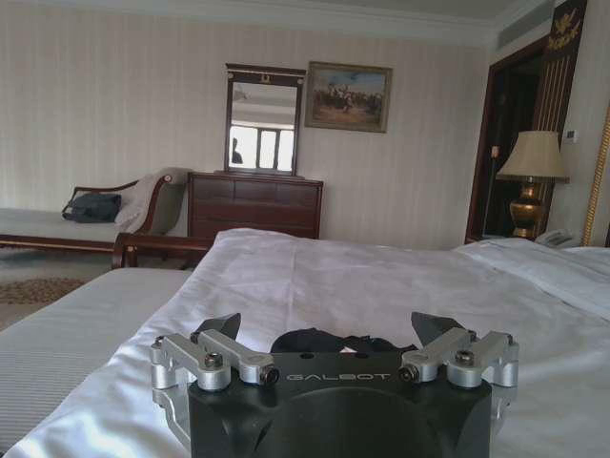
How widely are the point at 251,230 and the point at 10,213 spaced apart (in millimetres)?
2805

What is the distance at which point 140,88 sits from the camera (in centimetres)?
354.3

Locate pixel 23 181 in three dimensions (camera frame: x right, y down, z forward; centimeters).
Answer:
(-276.9, -51.1, 363.8)

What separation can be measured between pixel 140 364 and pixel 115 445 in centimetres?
16.4

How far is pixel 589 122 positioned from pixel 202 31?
3.209 m

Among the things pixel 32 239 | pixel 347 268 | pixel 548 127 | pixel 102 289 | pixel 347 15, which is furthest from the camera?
pixel 347 15

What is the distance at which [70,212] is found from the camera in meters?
3.260

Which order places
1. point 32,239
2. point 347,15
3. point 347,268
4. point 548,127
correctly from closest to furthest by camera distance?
point 347,268, point 548,127, point 32,239, point 347,15

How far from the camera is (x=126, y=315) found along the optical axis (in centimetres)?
116.8

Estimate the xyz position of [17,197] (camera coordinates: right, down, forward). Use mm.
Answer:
(-2843, -355, 3660)

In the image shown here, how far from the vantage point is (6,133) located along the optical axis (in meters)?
3.562

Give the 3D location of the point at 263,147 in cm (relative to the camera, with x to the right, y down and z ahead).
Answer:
(-41.8, -83.9, 364.1)

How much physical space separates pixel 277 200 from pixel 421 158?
61.39 inches

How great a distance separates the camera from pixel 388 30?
355.7 centimetres

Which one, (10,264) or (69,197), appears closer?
(10,264)

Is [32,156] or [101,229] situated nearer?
[101,229]

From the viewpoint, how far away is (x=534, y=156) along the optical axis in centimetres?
240.7

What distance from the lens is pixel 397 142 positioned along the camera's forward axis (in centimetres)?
373.2

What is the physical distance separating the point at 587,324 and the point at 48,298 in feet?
9.458

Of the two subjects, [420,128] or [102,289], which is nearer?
[102,289]

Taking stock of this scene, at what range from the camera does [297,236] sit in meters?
3.336

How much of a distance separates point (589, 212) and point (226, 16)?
3337 millimetres

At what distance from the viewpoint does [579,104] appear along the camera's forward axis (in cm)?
244.9
